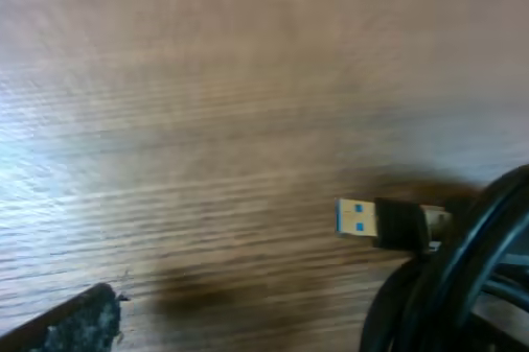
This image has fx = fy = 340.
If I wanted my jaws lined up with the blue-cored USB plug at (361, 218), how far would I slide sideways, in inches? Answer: 1.3 inches to the right
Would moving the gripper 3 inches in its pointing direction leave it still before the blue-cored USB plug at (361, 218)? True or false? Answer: false
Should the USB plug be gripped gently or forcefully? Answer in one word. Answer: Gently
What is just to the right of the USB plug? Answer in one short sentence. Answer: A thick bundle of black cable is to the right of the USB plug.
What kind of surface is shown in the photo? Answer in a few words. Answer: A brown wood-grain surface
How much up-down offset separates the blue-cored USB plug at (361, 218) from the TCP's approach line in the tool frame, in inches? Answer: 0.3 inches up
